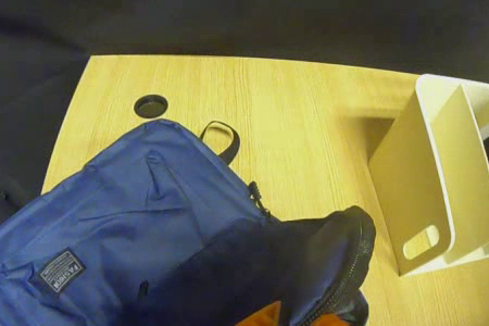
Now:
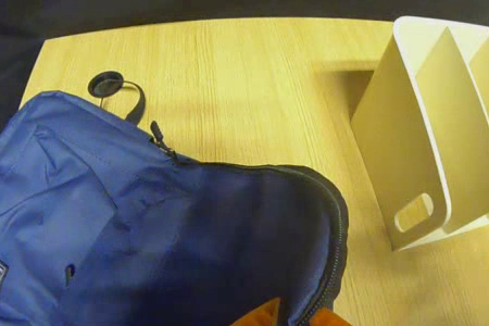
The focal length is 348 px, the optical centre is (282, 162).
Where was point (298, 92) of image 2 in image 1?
[323, 133]
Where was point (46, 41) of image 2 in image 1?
[92, 57]
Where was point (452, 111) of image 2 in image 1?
[459, 156]
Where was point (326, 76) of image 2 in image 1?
[349, 121]
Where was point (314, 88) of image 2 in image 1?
[338, 130]
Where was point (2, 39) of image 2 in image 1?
[51, 48]
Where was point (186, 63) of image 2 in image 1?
[225, 96]
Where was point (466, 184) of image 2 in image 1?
[468, 220]
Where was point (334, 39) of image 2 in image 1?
[357, 88]
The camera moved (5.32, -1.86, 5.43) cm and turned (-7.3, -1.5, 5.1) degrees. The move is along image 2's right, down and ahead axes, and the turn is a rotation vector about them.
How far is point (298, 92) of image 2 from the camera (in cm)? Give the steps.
Same point in image 1: (323, 133)
Lens distortion: too large to triangulate
Depth ≈ 52.6 cm
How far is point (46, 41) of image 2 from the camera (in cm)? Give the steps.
Same point in image 1: (92, 57)
Lens distortion: too large to triangulate
Depth ≈ 49.1 cm
